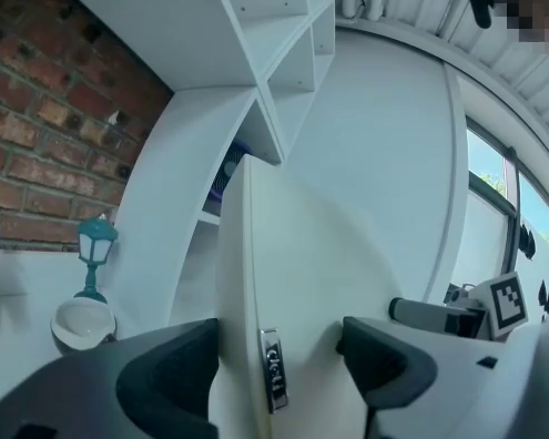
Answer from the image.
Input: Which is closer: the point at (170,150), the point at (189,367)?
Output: point at (189,367)
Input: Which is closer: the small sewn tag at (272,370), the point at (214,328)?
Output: small sewn tag at (272,370)
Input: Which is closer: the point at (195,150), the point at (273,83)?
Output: point at (195,150)
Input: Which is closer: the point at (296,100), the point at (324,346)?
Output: point at (324,346)
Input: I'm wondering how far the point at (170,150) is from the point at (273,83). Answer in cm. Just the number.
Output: 53.2
